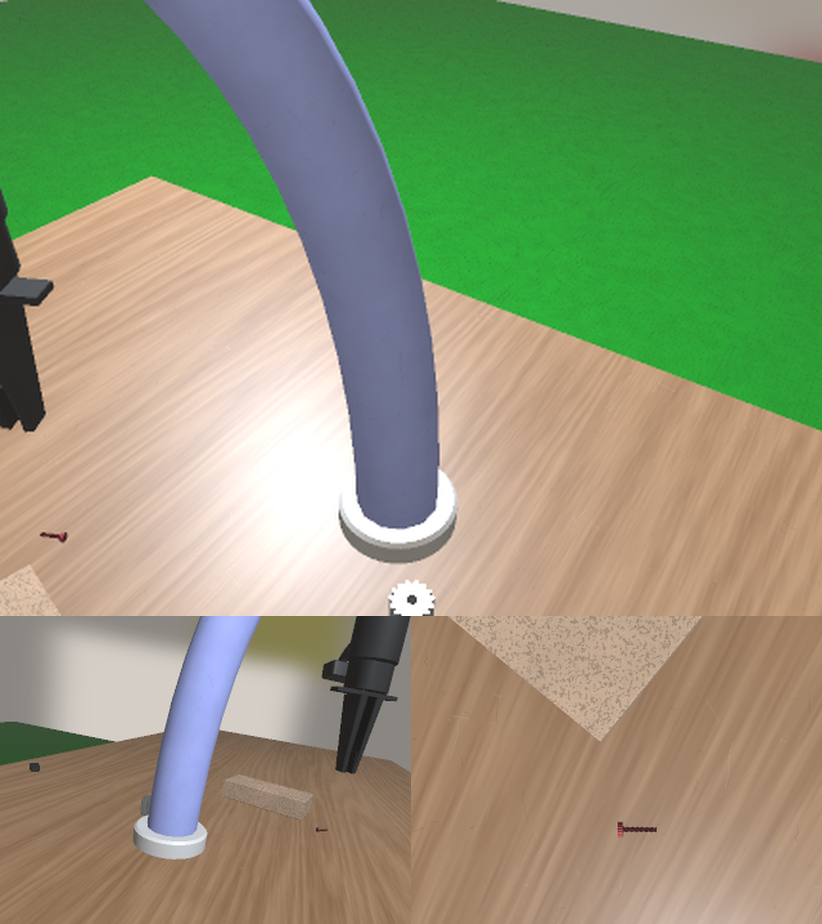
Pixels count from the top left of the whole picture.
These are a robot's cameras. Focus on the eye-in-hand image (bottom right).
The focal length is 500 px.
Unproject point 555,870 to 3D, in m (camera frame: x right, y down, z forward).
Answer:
(-0.030, 0.049, 0.244)

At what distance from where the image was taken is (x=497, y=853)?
24.4 centimetres

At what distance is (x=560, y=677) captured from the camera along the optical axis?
197 millimetres

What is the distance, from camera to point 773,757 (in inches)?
9.02

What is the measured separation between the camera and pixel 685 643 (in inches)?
8.85

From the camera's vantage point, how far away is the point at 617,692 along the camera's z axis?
197mm

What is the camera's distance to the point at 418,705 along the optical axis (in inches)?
9.31

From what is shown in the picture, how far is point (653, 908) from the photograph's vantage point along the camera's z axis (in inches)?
9.58

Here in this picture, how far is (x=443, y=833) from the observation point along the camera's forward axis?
0.803 feet

